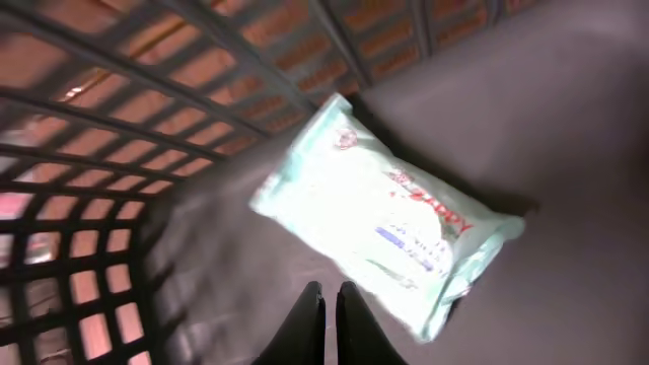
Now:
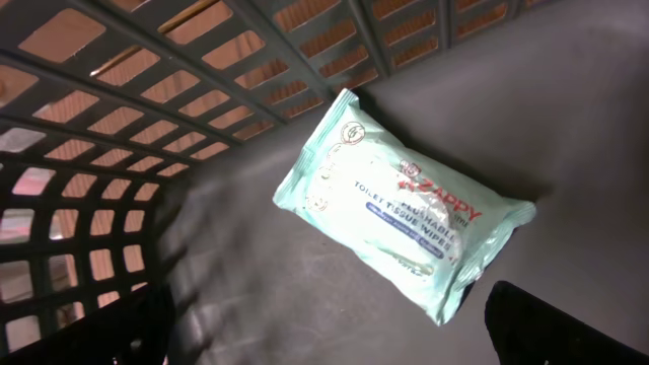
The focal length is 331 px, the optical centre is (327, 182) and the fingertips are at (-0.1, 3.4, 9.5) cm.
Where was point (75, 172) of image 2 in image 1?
[54, 195]
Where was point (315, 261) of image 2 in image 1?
[303, 277]
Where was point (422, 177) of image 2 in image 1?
[414, 186]
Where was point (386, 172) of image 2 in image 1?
[377, 181]
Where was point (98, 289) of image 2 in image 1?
[82, 312]
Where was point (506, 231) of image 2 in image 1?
[495, 245]
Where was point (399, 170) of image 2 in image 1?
[391, 178]
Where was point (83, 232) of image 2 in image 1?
[65, 254]
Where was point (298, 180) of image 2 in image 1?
[283, 186]
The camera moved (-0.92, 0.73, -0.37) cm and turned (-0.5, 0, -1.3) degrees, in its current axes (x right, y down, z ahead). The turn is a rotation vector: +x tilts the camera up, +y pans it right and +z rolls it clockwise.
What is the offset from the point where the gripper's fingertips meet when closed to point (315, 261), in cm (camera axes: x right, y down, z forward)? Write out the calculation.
Match in image 1: (303, 277)
Lens distortion: small
With the camera's turn undone = (303, 277) rotated by (0.5, 0, 1.3) degrees = (301, 273)
Shift in x = 301 - 315 = -14 px
Pixels from centre = 301 - 327 = -26 px
Depth = (focal length * move right - pixels from centre * move ahead) / shift = (331 * (-0.92) - (-26) * (-0.37)) / (-14) = (-304.52 - 9.62) / (-14) = -314.14 / (-14) = 22.4 cm
Right of the camera = (x - centre x) * depth / focal length = (315 - 327) * 22.4 / 331 = -0.8 cm
Down from the camera = (y - centre y) * depth / focal length = (261 - 182) * 22.4 / 331 = 5.3 cm
Offset = (right, down, depth) - fingertips = (-0.8, 5.3, 22.4) - (-0.1, 3.4, 9.5) = (-0.7, 1.9, 12.9) cm
Between the fingers? no
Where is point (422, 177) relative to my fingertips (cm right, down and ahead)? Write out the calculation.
Match in image 1: (414, 186)
Lens distortion: small
With the camera's turn undone = (414, 186) rotated by (0.5, 0, 1.3) degrees = (414, 185)
Shift in x = 414 - 422 = -8 px, too small to triangulate
Depth ~ 17.3 cm
Right of the camera = (x - centre x) * depth / focal length = (422 - 327) * 17.3 / 331 = 5.0 cm
Down from the camera = (y - centre y) * depth / focal length = (177 - 182) * 17.3 / 331 = -0.3 cm
Offset = (right, down, depth) - fingertips = (5.0, -0.3, 17.3) - (-0.1, 3.4, 9.5) = (5.1, -3.7, 7.8) cm
Between the fingers? no
